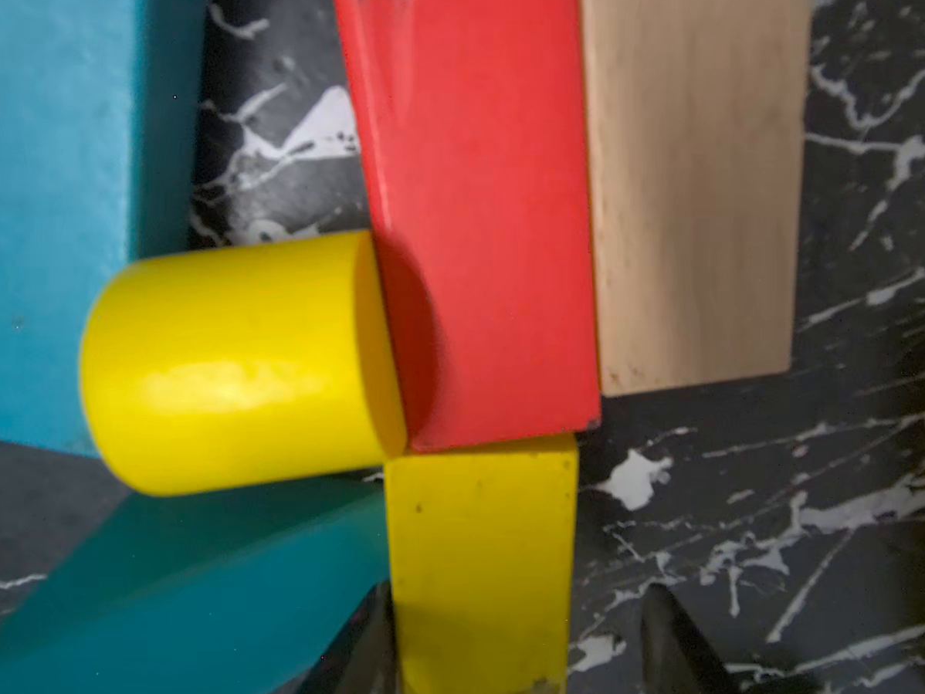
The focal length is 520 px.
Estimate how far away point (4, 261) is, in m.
0.07
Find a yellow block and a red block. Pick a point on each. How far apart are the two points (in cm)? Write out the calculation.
Yellow block: at (478, 504), depth ≈ 8.0 cm
Red block: at (458, 28), depth ≈ 6.2 cm
Difference in the image plane ≈ 5.9 cm
Depth difference = 8.0 − 6.2 = 1.8 cm
Total distance = √(difference in the image plane² + depth difference²) = √(5.9² + 1.8²) = 6.2 cm
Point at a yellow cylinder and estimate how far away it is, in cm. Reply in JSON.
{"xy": [236, 356], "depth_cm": 5.8}
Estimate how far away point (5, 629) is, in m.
0.06
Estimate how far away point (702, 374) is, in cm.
7.7
